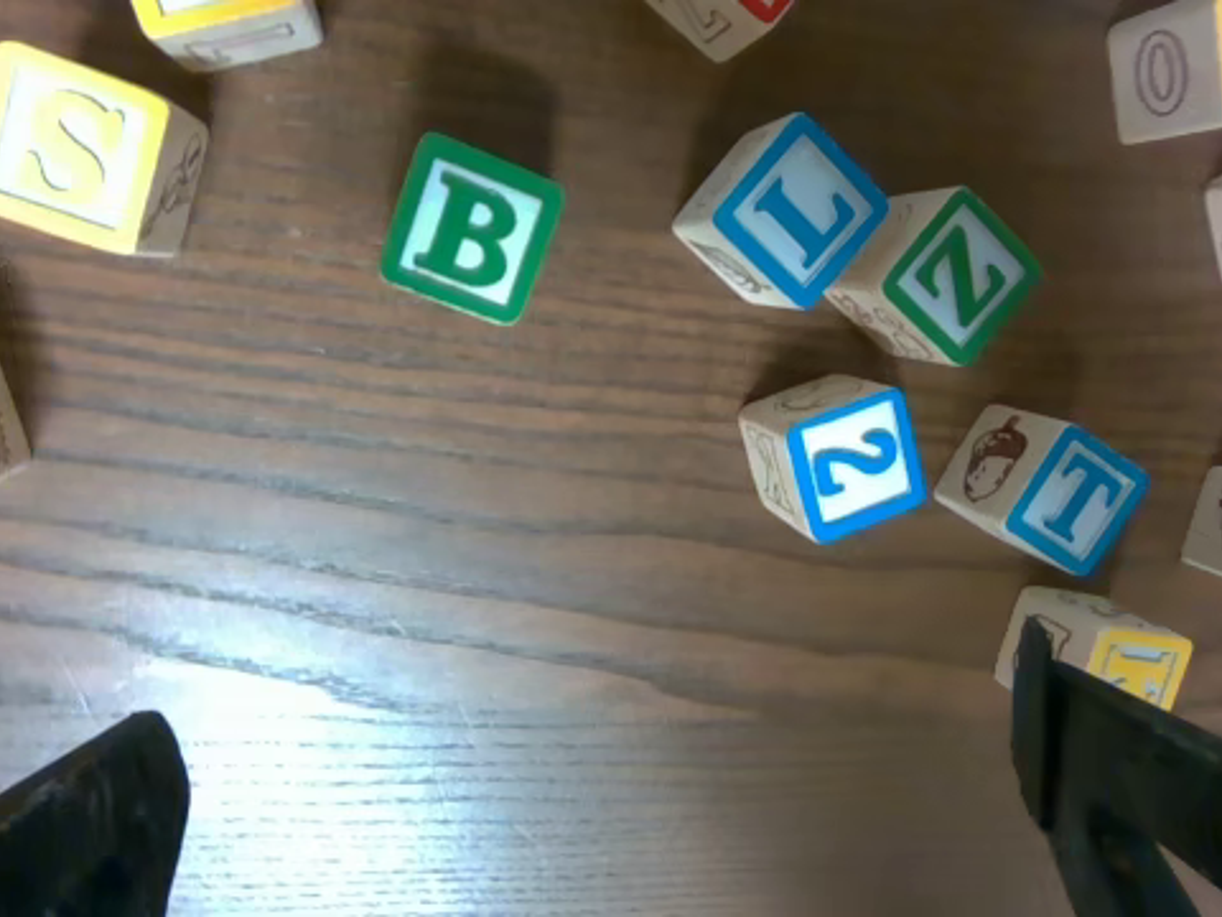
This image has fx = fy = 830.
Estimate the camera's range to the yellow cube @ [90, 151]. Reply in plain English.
In this image, the depth of the yellow cube @ [90, 151] is roughly 14.9 cm.

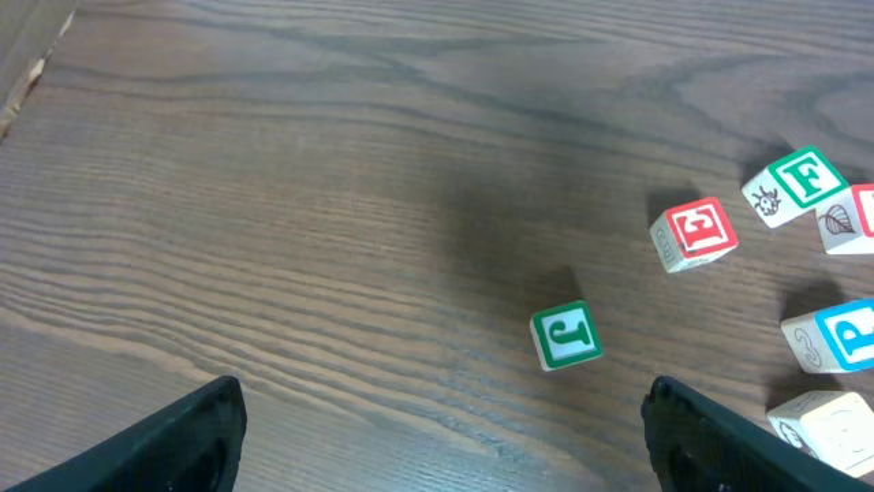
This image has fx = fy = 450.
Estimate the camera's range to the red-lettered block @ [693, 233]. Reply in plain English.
In this image, the depth of the red-lettered block @ [693, 233] is roughly 23.9 cm.

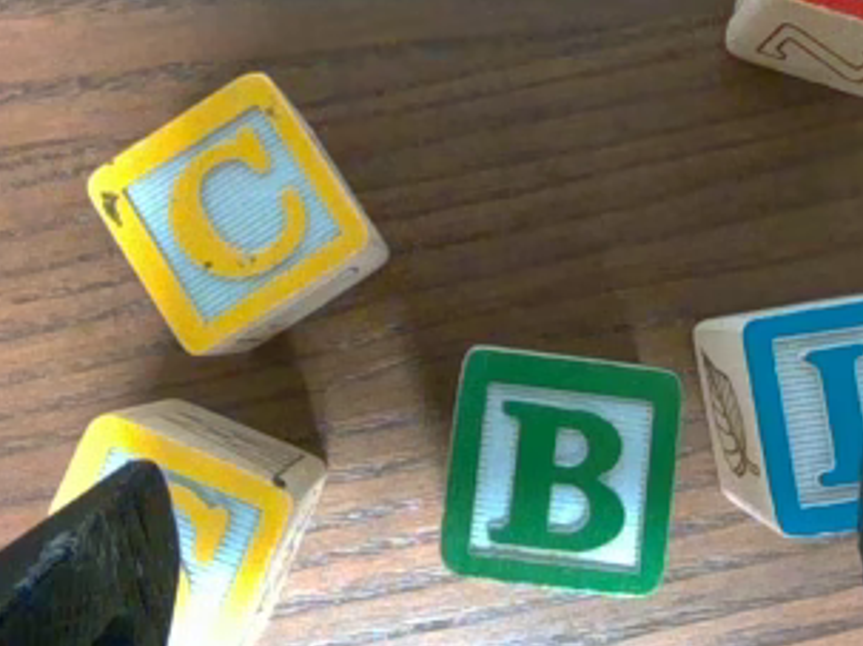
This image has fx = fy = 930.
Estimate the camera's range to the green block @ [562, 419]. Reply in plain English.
In this image, the depth of the green block @ [562, 419] is roughly 12.5 cm.

